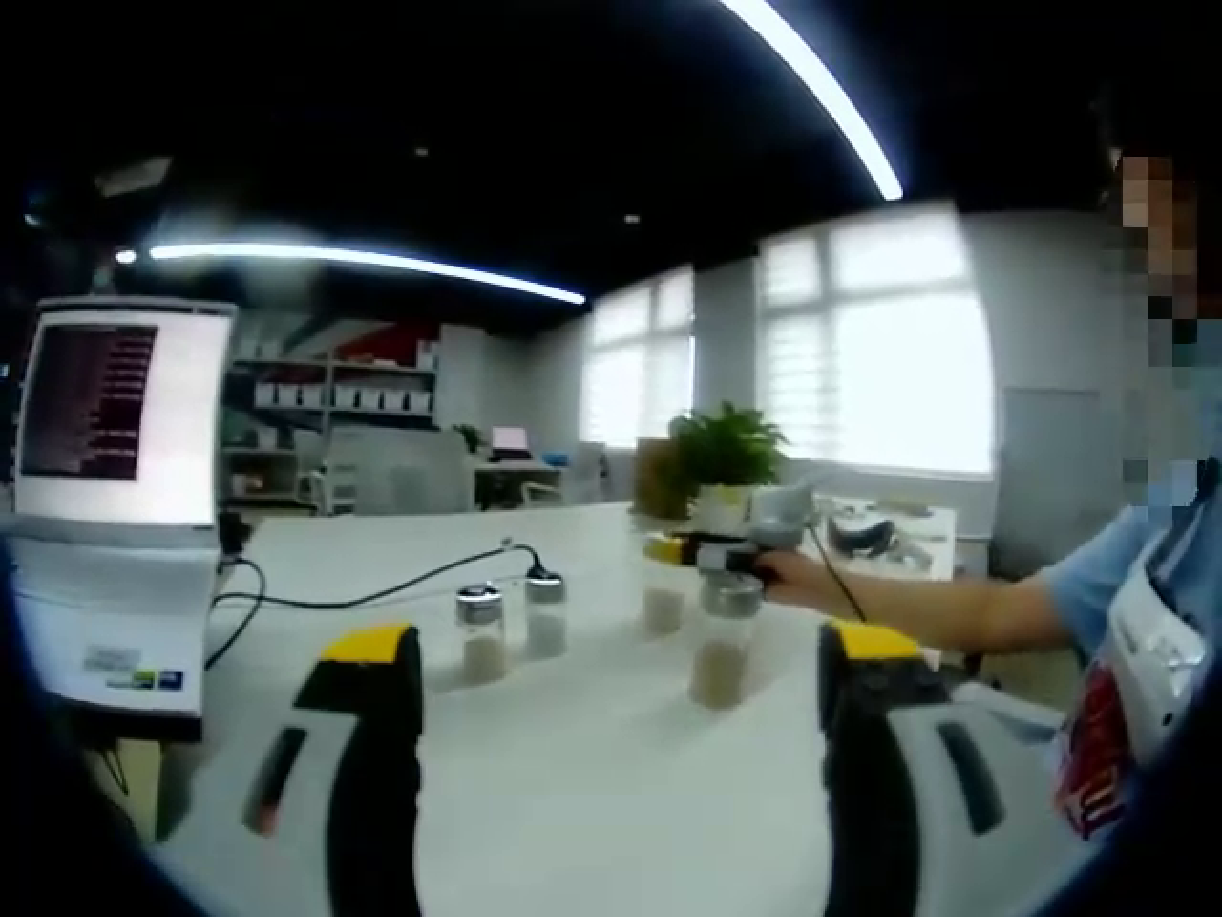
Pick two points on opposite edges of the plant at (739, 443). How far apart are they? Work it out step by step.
Actual size ≈ 32.5 cm
Edges: (675, 454), (783, 436)
Size in pixels = √((783 - 675)² + (454 - 436)²) = 109 px
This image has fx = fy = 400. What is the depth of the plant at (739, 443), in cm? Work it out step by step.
Depth = focal length × actual size / size in pixels = 400 × 32.5 / 109 = 119.3 cm
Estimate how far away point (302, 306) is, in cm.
363.3
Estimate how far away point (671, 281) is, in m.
3.609
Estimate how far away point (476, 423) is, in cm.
510.6
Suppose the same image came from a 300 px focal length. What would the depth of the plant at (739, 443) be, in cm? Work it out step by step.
Depth = focal length × actual size / size in pixels = 300 × 32.5 / 109 = 89.4 cm
